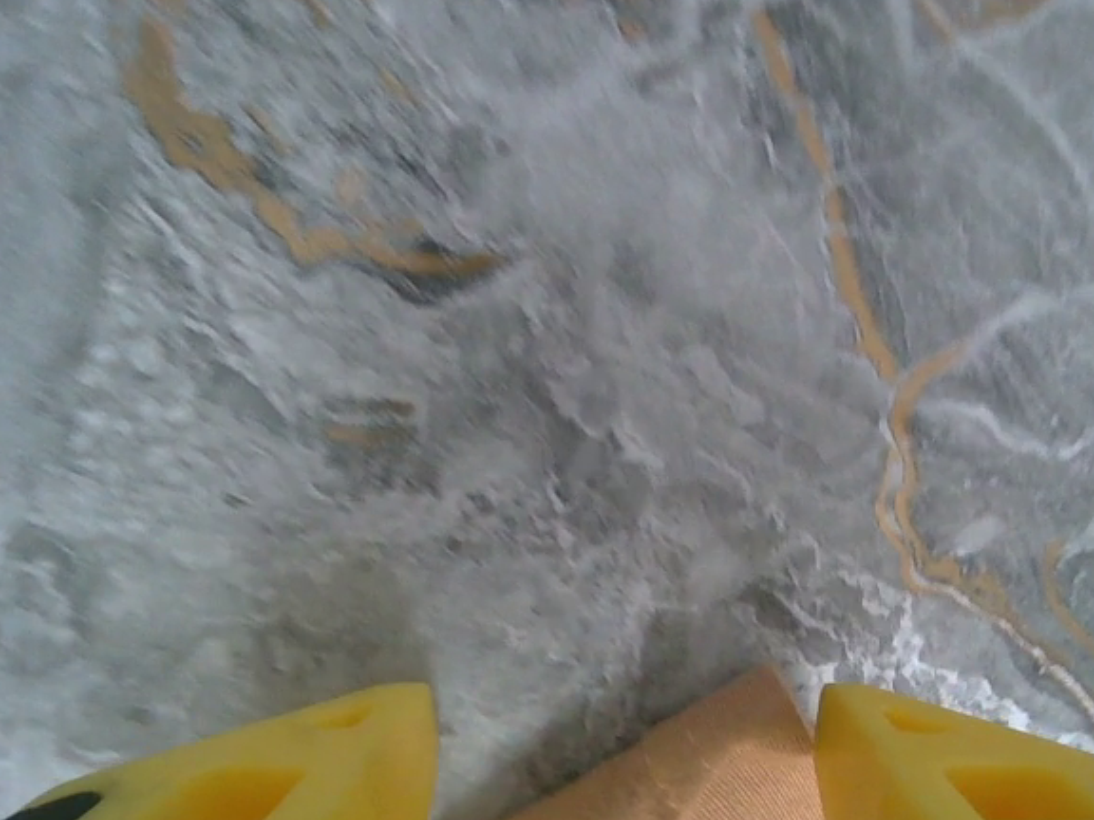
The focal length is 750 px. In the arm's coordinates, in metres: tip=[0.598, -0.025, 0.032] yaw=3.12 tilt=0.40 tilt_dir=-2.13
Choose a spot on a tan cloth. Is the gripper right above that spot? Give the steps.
Tan cloth: at (705, 815)
Spot straight below the gripper: (617, 709)
Error right in the image: about 0.011 m
Error up in the image: about -0.016 m
Image right, in the arm's axes = (cos(yaw), sin(yaw)) = (cos(3.12), sin(3.12)) = (-1.000, 0.022)
Image up, in the arm's axes = (-sin(yaw), cos(yaw)) = (-0.022, -1.000)
Move = error right * image right + error up * image up = 0.011 * (-1.000, 0.022) + (-0.016) * (-0.022, -1.000) = (-0.011, 0.016) m
Target = tip + move = (0.598, -0.025) + (-0.011, 0.016) = (0.587, -0.009) m
Distance to move = sqrt((-0.011)^2 + 0.016^2) = 0.019 m
Lined up (within 0.02 m)? 0.019 < 0.02, so yes
